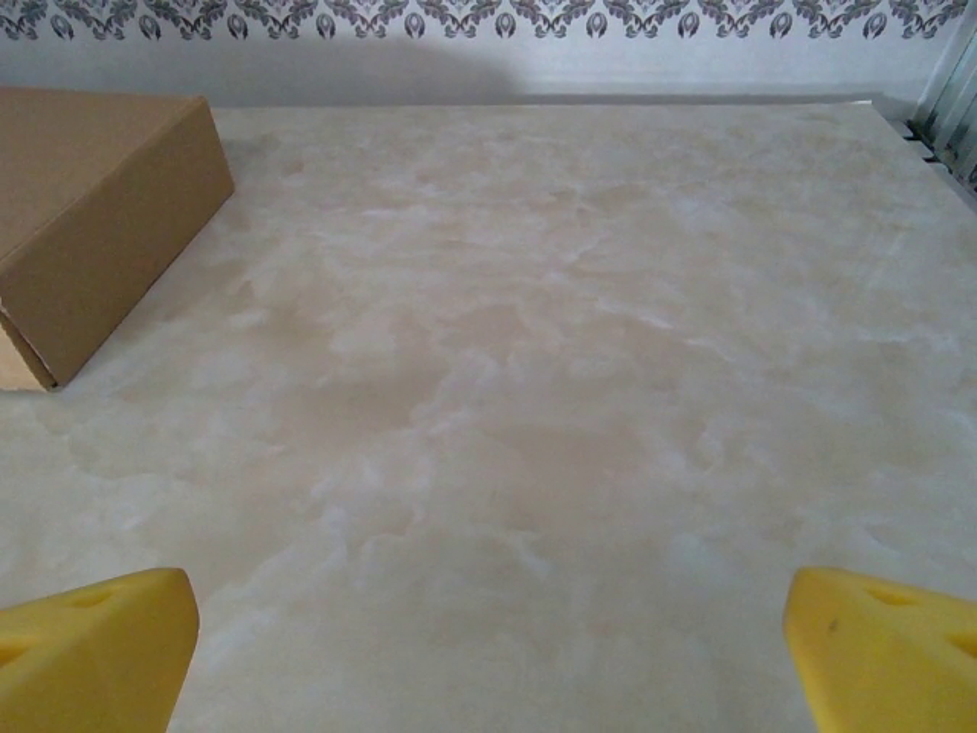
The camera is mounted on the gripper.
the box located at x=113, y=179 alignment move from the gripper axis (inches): left: 6.2, up: 1.5
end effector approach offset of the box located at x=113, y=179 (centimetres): 19.3
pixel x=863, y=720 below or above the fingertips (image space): below
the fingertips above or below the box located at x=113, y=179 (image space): below
